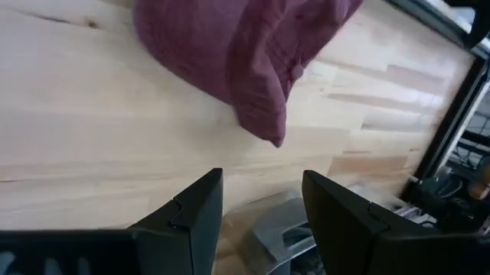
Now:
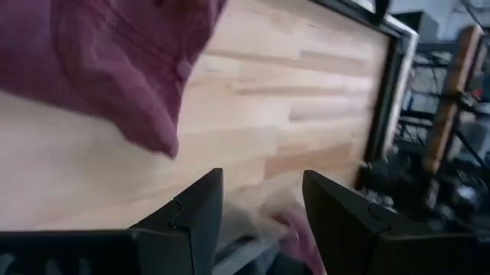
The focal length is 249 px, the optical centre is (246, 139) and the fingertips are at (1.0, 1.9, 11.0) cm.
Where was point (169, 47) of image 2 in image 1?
[289, 50]
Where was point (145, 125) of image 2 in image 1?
[269, 118]
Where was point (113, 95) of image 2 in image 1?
[256, 91]
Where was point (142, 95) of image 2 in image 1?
[279, 94]
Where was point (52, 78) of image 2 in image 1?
[216, 70]
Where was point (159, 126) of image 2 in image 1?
[280, 121]
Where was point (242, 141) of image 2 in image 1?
[319, 140]
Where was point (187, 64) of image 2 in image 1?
[301, 67]
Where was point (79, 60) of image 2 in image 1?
[247, 62]
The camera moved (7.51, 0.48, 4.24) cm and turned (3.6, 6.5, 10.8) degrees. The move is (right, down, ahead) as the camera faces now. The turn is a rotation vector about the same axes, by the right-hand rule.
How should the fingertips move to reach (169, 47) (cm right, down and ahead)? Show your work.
Match in image 1: (289, 50)
Lens distortion: small
Corrected for the turn = (289, 50) rotated by (-3.6, -6.5, -10.8) degrees = (245, 64)
Parallax in x = 245 − 169 = 76 px
Pixels from centre = 245 − 246 = -1 px
Depth = (focal length × move right − pixels from centre × move ahead) ÷ parallax = (249 × 7.51 − (-1) × 4.24) ÷ 76 = (1869.99 − (-4.24)) ÷ 76 = 1874.23 ÷ 76 = 24.7 cm
Right of the camera = (x − centre x) × depth ÷ focal length = (169 − 246) × 24.7 ÷ 249 = -7.6 cm
Down from the camera = (y − centre y) × depth ÷ focal length = (47 − 139) × 24.7 ÷ 249 = -9.1 cm
Offset = (right, down, depth) − fingertips = (-7.6, -9.1, 24.7) − (1.0, 1.9, 11.0) = (-8.6, -11.0, 13.7) cm
Would closing now pinch that exact spot? no
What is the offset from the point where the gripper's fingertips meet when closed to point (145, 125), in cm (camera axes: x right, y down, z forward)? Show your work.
Match in image 1: (269, 118)
Lens distortion: small
Corrected for the turn = (269, 118) rotated by (-3.6, -6.5, -10.8) degrees = (238, 132)
Parallax in x = 238 − 145 = 93 px
Pixels from centre = 238 − 246 = -8 px
Depth = (focal length × move right − pixels from centre × move ahead) ÷ parallax = (249 × 7.51 − (-8) × 4.24) ÷ 93 = (1869.99 − (-33.92)) ÷ 93 = 1903.91 ÷ 93 = 20.5 cm
Right of the camera = (x − centre x) × depth ÷ focal length = (145 − 246) × 20.5 ÷ 249 = -8.3 cm
Down from the camera = (y − centre y) × depth ÷ focal length = (125 − 139) × 20.5 ÷ 249 = -1.2 cm
Offset = (right, down, depth) − fingertips = (-8.3, -1.2, 20.5) − (1.0, 1.9, 11.0) = (-9.3, -3.1, 9.5) cm
Would closing now pinch that exact spot? no
